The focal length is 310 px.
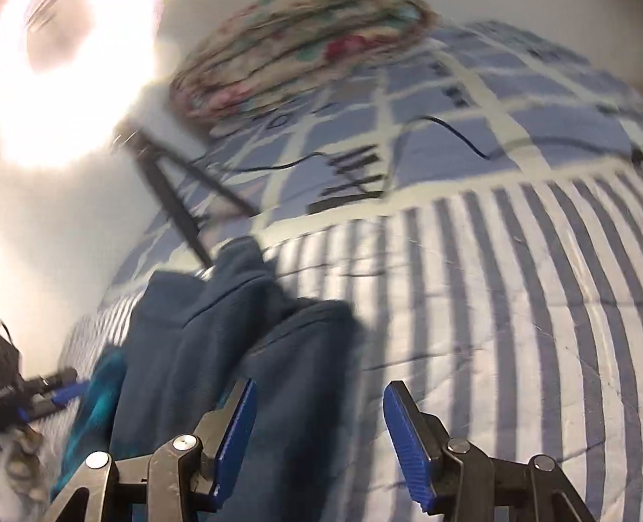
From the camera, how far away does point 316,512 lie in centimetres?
11.0

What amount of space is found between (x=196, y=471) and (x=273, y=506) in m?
0.078

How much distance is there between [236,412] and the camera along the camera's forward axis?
0.088 meters

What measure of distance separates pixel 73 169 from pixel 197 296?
567mm

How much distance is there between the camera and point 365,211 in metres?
0.261

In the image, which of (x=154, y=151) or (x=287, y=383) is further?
(x=154, y=151)

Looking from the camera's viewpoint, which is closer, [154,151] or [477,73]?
[154,151]

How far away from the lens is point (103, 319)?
1.350 ft

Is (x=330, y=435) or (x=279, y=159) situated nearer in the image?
(x=330, y=435)

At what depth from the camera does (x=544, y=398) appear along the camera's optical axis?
0.325 ft

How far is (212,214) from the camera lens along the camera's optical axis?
44.3cm

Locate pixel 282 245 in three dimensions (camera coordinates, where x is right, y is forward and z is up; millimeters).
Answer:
(-34, 271, 14)

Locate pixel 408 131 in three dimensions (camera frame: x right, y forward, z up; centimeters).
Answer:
(10.2, 33.5, 15.6)

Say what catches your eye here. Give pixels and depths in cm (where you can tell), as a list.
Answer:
- striped quilt (538, 332): 12.0 cm
- cable (459, 137)

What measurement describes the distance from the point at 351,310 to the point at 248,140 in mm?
594

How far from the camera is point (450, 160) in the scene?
258mm

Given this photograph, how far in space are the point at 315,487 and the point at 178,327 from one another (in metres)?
0.177

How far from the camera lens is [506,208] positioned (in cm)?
17.9
